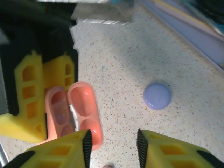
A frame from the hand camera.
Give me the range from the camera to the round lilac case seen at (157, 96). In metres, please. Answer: 0.245 m
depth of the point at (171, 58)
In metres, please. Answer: 0.275 m
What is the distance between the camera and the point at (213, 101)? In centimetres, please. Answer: 24.6 cm
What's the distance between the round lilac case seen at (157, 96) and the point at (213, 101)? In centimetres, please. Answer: 10.3 cm
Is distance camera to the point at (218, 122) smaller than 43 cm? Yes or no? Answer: yes
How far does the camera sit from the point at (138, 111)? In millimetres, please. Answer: 264 mm
